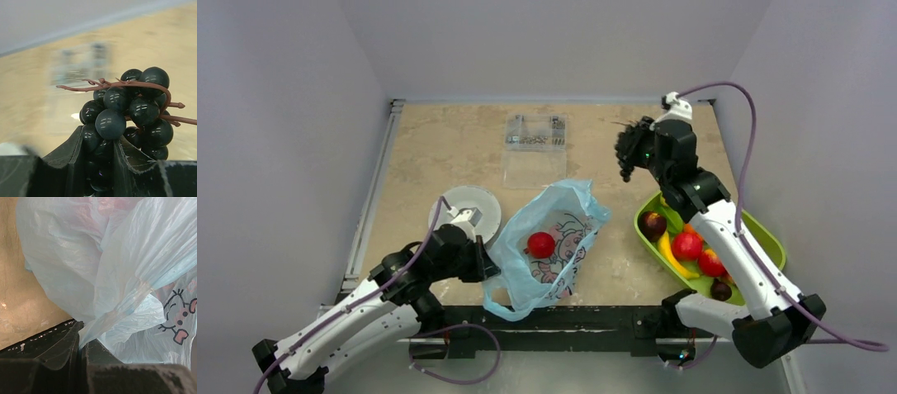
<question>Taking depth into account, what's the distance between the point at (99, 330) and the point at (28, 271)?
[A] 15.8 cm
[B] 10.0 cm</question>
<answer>A</answer>
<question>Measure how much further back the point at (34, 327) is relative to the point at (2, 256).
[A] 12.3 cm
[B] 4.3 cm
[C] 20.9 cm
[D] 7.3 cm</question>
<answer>B</answer>
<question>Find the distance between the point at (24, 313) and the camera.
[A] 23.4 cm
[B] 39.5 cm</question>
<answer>A</answer>
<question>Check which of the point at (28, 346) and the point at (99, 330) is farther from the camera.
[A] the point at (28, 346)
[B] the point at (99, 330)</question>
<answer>A</answer>
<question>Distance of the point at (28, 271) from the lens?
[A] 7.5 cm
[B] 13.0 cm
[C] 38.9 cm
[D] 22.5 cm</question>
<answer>D</answer>
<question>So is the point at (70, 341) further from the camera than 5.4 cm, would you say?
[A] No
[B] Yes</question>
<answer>B</answer>
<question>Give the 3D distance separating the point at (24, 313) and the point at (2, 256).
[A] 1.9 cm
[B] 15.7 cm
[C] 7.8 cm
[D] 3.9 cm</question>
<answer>C</answer>
